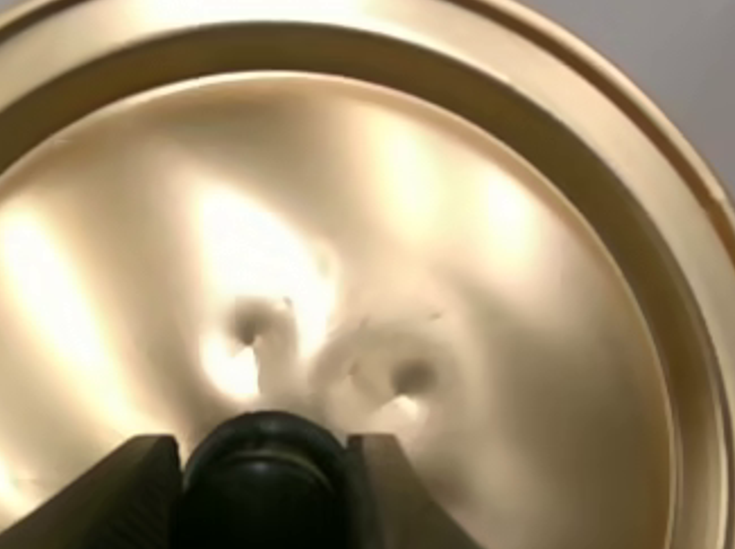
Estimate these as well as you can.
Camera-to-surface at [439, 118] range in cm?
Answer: Depth: 15.5 cm.
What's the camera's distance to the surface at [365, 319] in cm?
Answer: Its depth is about 15.1 cm.
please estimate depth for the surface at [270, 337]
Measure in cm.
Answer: 15.0 cm or so.
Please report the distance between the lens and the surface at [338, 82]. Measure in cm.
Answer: 15.5 cm.
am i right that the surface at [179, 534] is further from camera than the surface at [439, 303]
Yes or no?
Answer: no
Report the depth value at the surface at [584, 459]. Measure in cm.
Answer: Roughly 15.2 cm.
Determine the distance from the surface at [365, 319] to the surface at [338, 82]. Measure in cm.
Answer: I get 4.2 cm.
